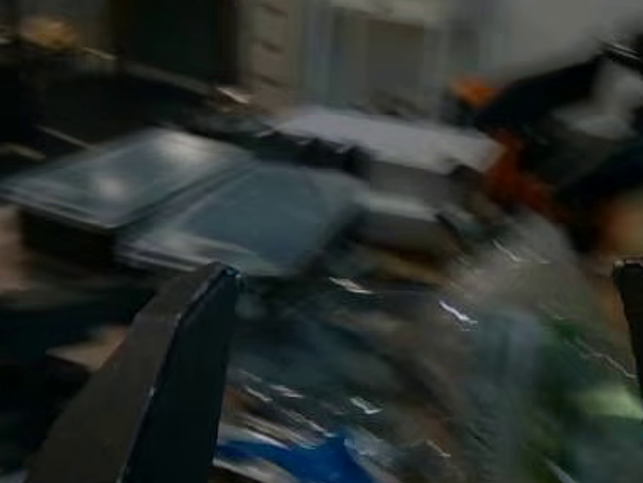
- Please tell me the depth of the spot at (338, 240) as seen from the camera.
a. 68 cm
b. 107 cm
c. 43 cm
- c. 43 cm
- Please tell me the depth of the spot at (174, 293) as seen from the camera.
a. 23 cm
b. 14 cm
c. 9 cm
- c. 9 cm
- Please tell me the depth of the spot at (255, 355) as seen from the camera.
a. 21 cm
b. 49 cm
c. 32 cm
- c. 32 cm
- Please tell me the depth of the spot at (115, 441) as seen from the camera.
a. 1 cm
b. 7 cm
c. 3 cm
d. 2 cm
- b. 7 cm
